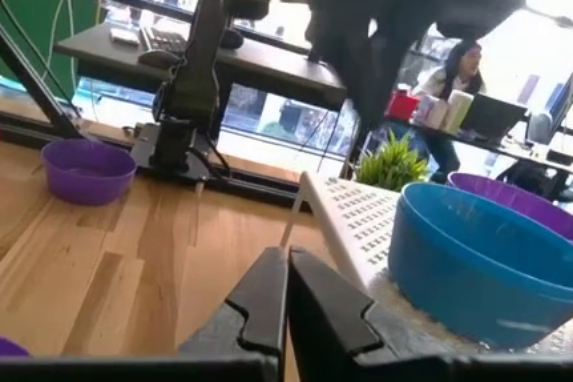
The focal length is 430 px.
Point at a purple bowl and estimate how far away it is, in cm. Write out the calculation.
Pixel: (88, 181)
Endpoints: (47, 172), (134, 172)
Span in the image = 134 - 47 = 87 px
Physical span ≈ 11.2 cm
Distance from the camera = focal length × physical span / span in the image = 430 × 11.2 / 87 = 55.4 cm
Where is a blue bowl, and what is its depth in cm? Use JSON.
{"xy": [487, 270], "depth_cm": 21.1}
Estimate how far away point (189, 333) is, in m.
0.398
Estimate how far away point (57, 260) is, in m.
0.437
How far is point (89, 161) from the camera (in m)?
0.614
